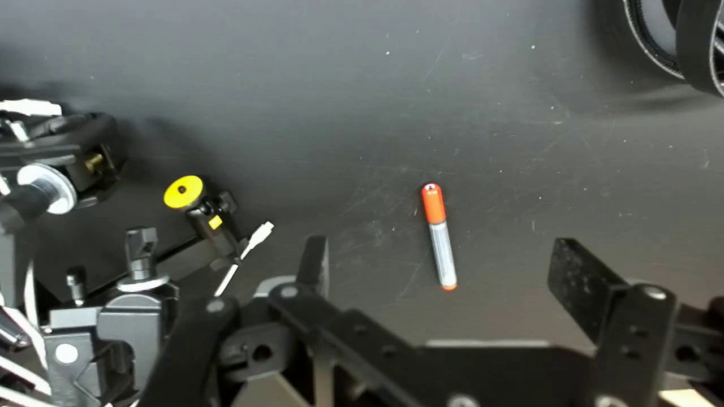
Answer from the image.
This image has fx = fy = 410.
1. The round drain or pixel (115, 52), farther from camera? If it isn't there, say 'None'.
None
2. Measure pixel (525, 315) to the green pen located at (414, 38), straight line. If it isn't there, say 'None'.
None
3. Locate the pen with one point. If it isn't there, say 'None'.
(440, 237)
